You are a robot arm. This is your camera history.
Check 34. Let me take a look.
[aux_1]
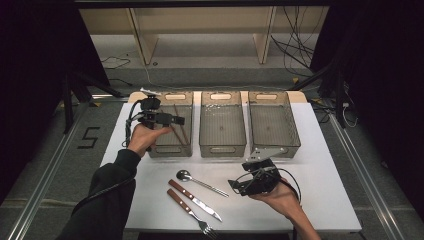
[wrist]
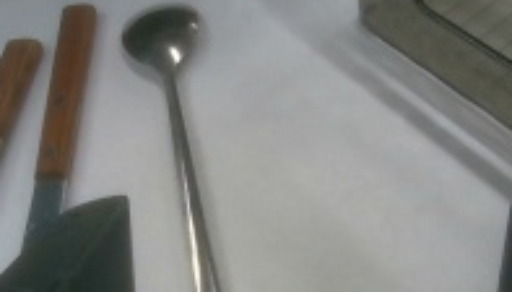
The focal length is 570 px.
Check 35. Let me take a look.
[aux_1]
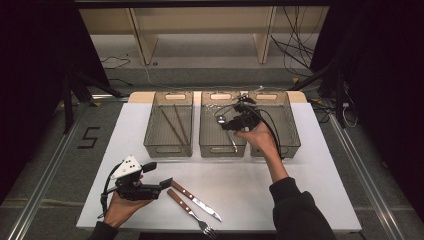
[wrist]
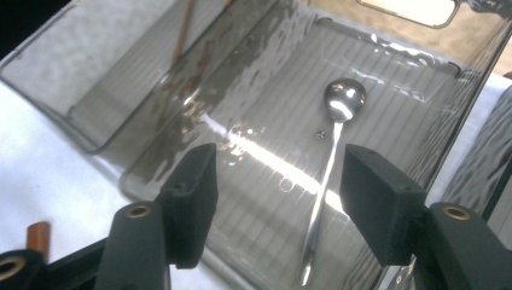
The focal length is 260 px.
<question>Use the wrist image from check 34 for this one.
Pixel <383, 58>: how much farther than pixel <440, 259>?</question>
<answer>5.4 cm</answer>
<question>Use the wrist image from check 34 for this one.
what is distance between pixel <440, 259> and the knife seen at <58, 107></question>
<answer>16.6 cm</answer>
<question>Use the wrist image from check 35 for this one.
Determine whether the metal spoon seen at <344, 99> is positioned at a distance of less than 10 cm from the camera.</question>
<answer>nope</answer>
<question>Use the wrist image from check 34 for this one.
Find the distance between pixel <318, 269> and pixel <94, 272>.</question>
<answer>12.7 cm</answer>
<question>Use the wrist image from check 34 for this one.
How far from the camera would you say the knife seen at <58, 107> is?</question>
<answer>24.3 cm</answer>
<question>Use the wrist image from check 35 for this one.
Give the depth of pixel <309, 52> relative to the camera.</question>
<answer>27.6 cm</answer>
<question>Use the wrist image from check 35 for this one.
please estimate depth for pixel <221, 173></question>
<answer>23.9 cm</answer>
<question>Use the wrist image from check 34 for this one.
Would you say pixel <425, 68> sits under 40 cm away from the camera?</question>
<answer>yep</answer>
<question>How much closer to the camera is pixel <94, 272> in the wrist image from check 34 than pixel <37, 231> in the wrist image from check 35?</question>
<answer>15.8 cm</answer>
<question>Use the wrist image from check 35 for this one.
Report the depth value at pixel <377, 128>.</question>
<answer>23.2 cm</answer>
